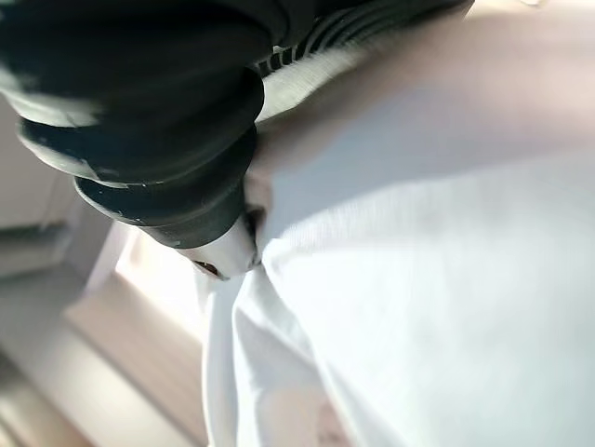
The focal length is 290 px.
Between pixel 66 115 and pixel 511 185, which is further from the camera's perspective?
pixel 511 185

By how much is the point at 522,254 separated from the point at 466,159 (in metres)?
0.03

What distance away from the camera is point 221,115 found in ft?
0.26

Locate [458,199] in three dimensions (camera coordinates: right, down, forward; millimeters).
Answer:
(53, -12, 90)

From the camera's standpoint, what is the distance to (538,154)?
0.08 m

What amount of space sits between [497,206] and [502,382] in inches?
2.07

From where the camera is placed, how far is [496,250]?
8.7cm

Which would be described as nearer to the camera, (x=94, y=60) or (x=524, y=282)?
(x=94, y=60)

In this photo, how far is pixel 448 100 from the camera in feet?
0.29

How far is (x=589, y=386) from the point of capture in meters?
0.08

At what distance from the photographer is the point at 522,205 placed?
0.08m

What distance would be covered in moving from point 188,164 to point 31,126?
0.125ft

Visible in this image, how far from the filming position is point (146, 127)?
0.228ft

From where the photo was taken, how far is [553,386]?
81 mm

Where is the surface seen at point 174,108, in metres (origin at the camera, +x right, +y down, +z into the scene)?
(-0.026, -0.030, 0.069)

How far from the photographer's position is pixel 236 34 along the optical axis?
6.2cm

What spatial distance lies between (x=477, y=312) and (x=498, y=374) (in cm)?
1.9

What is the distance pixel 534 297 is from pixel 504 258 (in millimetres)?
13

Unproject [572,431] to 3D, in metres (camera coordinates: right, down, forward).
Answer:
(0.080, 0.053, 0.079)

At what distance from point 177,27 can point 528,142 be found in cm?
9.4

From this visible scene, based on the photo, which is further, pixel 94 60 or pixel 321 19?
pixel 321 19
